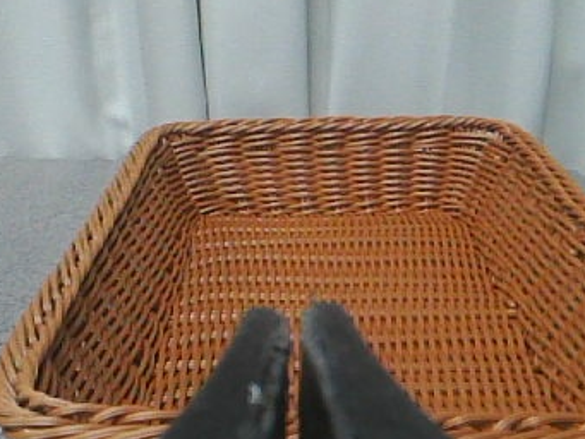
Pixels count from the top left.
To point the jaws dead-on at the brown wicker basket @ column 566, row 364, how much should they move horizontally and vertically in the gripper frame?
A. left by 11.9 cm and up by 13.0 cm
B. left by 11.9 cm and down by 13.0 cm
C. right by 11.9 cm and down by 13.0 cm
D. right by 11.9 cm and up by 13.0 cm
C

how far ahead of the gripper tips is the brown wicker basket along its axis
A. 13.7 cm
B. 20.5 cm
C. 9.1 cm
B

